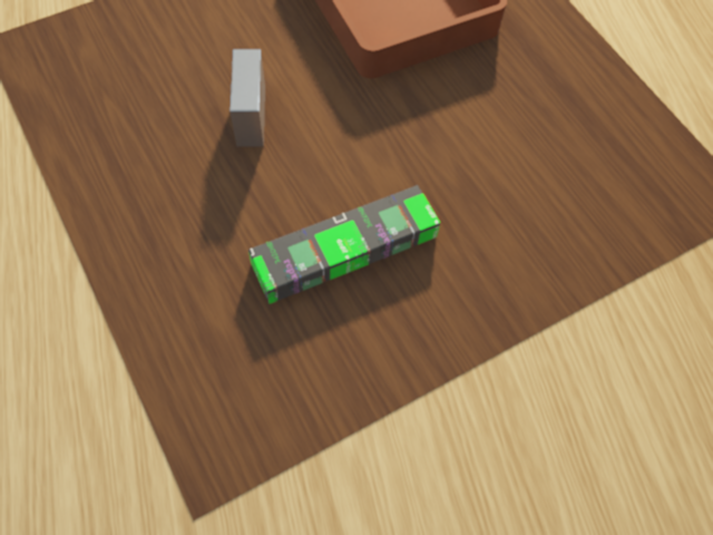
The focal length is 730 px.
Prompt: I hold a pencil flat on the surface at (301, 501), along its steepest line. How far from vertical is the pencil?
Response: 90°

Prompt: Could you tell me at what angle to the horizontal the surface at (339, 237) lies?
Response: 0°

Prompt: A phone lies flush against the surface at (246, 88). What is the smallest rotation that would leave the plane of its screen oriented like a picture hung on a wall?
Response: 90°

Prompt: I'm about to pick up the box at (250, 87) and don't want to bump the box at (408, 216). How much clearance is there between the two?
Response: 9 cm

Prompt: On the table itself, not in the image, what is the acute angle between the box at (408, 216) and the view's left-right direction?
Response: 25°

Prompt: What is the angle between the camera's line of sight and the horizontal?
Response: 63°

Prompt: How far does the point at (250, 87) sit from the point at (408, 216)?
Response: 14 cm

